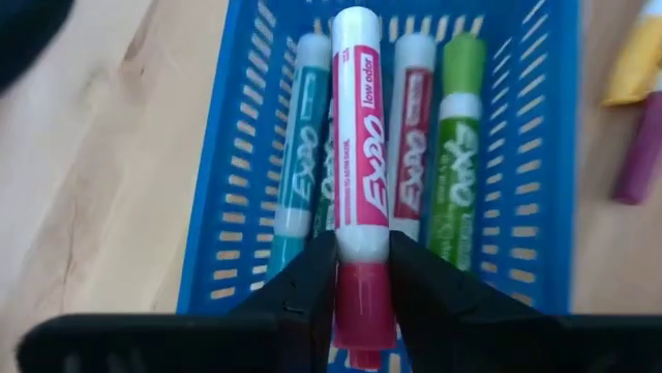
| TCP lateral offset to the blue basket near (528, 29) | right by 6 cm |
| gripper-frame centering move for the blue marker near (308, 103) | left by 2 cm, up by 4 cm |
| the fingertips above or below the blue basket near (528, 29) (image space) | below |
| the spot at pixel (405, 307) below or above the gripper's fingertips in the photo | below |
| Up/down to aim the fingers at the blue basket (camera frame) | up |
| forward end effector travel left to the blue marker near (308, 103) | 6 cm |
